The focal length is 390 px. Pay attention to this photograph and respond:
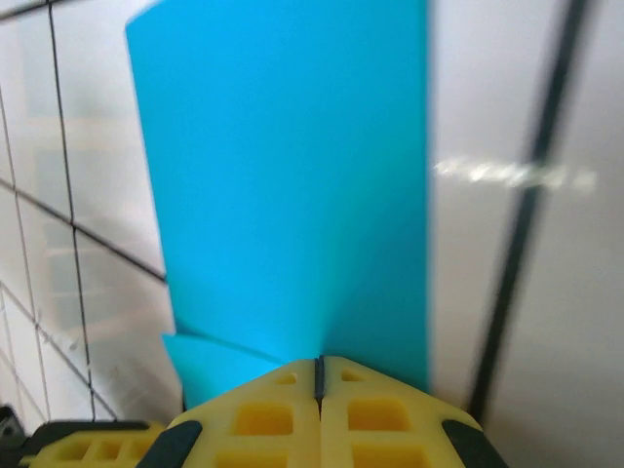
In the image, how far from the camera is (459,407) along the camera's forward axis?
2.92 inches

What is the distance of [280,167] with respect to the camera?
0.094m

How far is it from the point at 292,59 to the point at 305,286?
0.052 metres

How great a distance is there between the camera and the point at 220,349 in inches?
4.91

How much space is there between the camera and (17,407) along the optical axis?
400 millimetres

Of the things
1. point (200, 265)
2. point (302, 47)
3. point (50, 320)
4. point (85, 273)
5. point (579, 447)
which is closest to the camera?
point (579, 447)

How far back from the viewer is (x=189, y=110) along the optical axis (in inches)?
4.45

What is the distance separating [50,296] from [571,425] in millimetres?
279

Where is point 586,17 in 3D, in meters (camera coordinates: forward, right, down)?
(0.052, 0.037, -0.030)

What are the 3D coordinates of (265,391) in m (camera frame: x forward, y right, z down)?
(0.073, -0.009, 0.029)

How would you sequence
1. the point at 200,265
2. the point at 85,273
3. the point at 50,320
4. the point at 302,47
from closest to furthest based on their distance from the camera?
the point at 302,47
the point at 200,265
the point at 85,273
the point at 50,320

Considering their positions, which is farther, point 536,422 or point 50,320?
point 50,320

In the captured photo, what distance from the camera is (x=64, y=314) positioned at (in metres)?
0.231

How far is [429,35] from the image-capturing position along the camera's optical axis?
0.215 feet

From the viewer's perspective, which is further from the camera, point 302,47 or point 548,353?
point 302,47

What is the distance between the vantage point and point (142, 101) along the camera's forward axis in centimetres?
12.9

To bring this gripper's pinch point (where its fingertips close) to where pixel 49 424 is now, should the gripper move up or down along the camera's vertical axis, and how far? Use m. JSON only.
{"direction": "down", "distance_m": 0.036}

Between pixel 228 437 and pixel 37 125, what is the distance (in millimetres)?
216

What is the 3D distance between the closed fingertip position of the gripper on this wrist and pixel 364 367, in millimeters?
15

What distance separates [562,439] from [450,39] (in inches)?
2.71

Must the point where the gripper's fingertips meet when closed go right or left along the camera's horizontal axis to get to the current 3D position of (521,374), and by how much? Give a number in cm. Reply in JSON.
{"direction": "right", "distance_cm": 3.4}

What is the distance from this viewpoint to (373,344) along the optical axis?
85mm

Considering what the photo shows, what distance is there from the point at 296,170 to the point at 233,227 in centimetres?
3.0

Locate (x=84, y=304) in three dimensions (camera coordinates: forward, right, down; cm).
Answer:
(20.5, -12.2, 3.6)

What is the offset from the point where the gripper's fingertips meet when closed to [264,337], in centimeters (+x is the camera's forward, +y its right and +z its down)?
(1.6, -1.5, -0.6)

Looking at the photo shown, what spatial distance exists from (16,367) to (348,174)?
428mm

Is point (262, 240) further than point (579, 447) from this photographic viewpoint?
Yes
